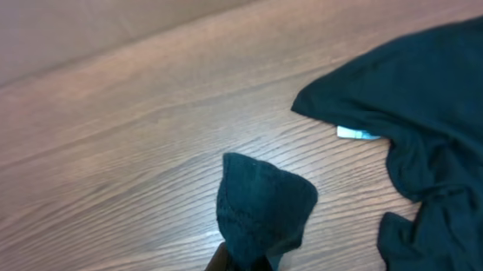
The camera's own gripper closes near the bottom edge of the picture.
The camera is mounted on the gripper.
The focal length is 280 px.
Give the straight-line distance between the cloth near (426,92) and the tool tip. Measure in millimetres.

432 millimetres

